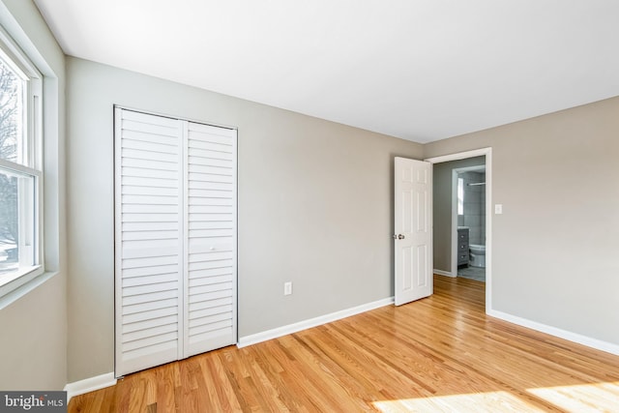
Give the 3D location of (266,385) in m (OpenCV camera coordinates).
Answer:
(-0.31, 1.30, 1.88)

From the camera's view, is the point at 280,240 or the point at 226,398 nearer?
the point at 226,398

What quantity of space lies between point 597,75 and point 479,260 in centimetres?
455

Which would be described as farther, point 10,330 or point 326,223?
point 326,223

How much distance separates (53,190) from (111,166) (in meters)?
0.37

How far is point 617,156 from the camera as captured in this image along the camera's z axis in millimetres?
2334

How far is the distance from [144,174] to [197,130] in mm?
564

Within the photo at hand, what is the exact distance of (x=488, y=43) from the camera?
5.22 ft

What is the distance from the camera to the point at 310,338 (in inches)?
102

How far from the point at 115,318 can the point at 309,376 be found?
59.2 inches

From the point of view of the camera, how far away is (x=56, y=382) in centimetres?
157

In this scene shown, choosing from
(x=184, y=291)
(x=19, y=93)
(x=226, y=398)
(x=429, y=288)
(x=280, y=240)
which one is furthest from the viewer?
(x=429, y=288)

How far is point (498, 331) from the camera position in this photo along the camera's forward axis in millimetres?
2727

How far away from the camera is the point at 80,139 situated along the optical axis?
178cm

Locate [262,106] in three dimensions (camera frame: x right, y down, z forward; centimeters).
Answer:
(-46, -97, 252)

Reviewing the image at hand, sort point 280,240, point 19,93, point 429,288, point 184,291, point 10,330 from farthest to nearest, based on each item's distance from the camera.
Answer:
point 429,288 → point 280,240 → point 184,291 → point 19,93 → point 10,330

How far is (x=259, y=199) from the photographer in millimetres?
2492

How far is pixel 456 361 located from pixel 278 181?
7.35 ft

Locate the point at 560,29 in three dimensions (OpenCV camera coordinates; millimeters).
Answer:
(1428, -1007, 1469)

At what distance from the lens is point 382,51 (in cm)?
170

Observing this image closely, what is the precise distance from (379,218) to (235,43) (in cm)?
256

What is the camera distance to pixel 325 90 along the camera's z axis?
2.26m

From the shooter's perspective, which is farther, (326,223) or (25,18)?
(326,223)
